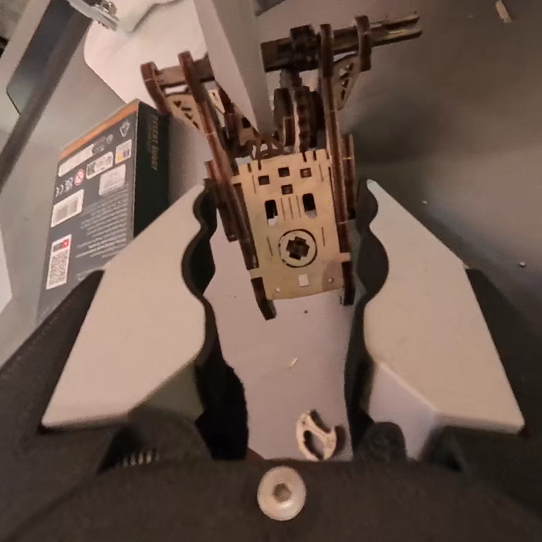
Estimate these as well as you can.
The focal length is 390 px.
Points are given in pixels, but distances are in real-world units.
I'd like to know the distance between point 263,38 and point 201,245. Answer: It's about 167mm.
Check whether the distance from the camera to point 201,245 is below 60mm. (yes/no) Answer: no
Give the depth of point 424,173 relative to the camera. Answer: The camera is 149mm from point 424,173.
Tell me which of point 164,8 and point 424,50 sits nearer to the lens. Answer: Going with point 424,50.
